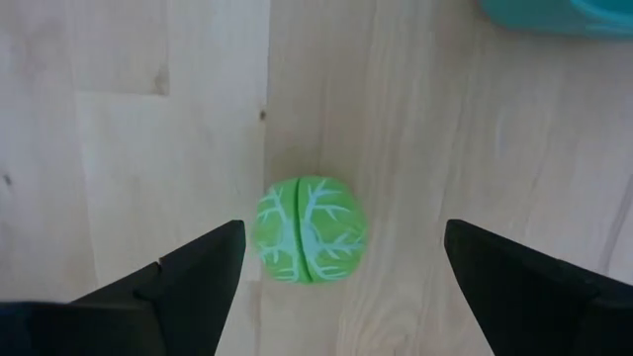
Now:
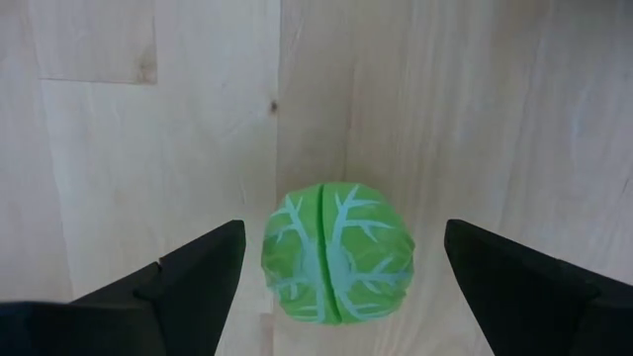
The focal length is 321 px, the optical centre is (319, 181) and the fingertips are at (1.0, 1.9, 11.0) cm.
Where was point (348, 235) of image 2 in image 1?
[316, 216]
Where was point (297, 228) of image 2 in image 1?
[278, 210]
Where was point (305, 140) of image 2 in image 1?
[287, 141]
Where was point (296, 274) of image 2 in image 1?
[277, 244]
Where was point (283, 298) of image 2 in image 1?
[267, 262]
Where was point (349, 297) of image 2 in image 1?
[316, 261]
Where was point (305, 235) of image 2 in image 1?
[284, 216]
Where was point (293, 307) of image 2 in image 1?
[274, 269]
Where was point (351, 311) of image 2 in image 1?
[318, 272]
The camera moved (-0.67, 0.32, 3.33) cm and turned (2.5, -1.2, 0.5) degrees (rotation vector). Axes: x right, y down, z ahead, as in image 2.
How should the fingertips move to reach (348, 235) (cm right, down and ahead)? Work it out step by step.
In image 1: (316, 216)
Lens distortion: small
Corrected for the turn = (316, 216) rotated by (-2.5, 1.2, -0.5) degrees = (323, 230)
Disparity in x = 323 − 348 = -25 px
Pixels from centre = 323 − 319 = 4 px
Depth = (focal length × move right − pixels from centre × move ahead) ÷ disparity = (321 × (-0.67) − 4 × 3.33) ÷ (-25) = (-215.07 − 13.32) ÷ (-25) = -228.39 ÷ (-25) = 9.1 cm
Right of the camera = (x − centre x) × depth ÷ focal length = (348 − 319) × 9.1 ÷ 321 = 0.8 cm
Down from the camera = (y − centre y) × depth ÷ focal length = (235 − 181) × 9.1 ÷ 321 = 1.5 cm
Offset = (right, down, depth) − fingertips = (0.8, 1.5, 9.1) − (1.0, 1.9, 11.0) = (-0.2, -0.4, -1.9) cm
Is that point where the fingertips would close? yes
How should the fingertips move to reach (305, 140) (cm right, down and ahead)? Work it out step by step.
In image 1: (287, 141)
Lens distortion: small
Corrected for the turn = (287, 141) rotated by (-2.5, 1.2, -0.5) degrees = (294, 155)
Disparity in y = 155 − 140 = 15 px
Pixels from centre = 155 − 181 = -26 px
Depth = (focal length × move down − pixels from centre × move ahead) ÷ disparity = (321 × 0.32 − (-26) × 3.33) ÷ 15 = (102.72 − (-86.58)) ÷ 15 = 189.3 ÷ 15 = 12.6 cm
Right of the camera = (x − centre x) × depth ÷ focal length = (305 − 319) × 12.6 ÷ 321 = -0.5 cm
Down from the camera = (y − centre y) × depth ÷ focal length = (140 − 181) × 12.6 ÷ 321 = -1.6 cm
Offset = (right, down, depth) − fingertips = (-0.5, -1.6, 12.6) − (1.0, 1.9, 11.0) = (-1.5, -3.5, 1.6) cm
Is that point where the fingertips would close? no
